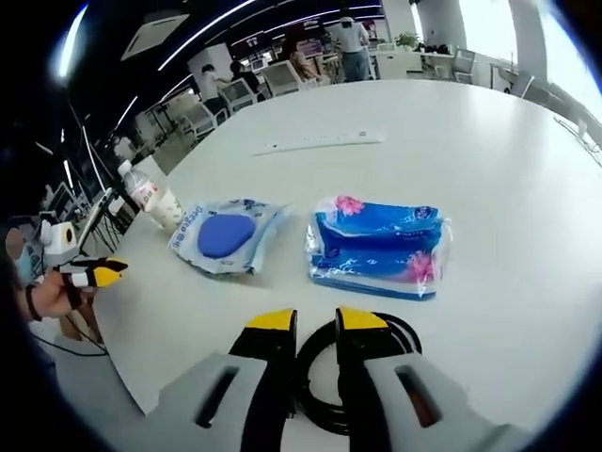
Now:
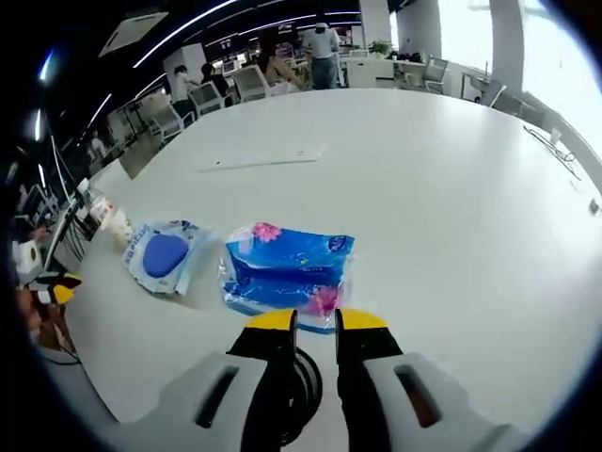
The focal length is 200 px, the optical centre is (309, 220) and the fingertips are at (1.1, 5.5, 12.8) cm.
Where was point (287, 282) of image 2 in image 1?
[382, 251]
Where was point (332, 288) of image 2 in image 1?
[426, 254]
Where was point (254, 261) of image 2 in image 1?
[347, 229]
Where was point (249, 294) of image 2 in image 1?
[346, 265]
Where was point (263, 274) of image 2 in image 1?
[356, 244]
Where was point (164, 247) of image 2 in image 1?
[224, 226]
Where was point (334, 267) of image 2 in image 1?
[433, 230]
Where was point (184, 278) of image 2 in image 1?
[259, 254]
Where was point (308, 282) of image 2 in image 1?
[405, 248]
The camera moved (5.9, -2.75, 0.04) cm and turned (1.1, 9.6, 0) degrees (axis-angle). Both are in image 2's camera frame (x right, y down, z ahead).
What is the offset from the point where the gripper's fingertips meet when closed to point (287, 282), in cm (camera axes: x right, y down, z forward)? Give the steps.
In image 1: (382, 251)
Lens distortion: too large to triangulate
Depth by eye ≈ 18.4 cm
Right of the camera ≈ -2.2 cm
Down from the camera ≈ 5.9 cm
Offset = (right, down, depth) - fingertips = (-2.2, 5.9, 18.4) - (1.1, 5.5, 12.8) = (-3.3, 0.4, 5.6) cm
Would closing now pinch that exact spot? no
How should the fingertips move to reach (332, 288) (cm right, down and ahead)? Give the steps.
In image 1: (426, 254)
Lens distortion: too large to triangulate
Depth by eye ≈ 17.4 cm
Right of the camera ≈ 2.1 cm
Down from the camera ≈ 6.2 cm
Offset = (right, down, depth) - fingertips = (2.1, 6.2, 17.4) - (1.1, 5.5, 12.8) = (1.0, 0.7, 4.6) cm
Would closing now pinch that exact spot? no
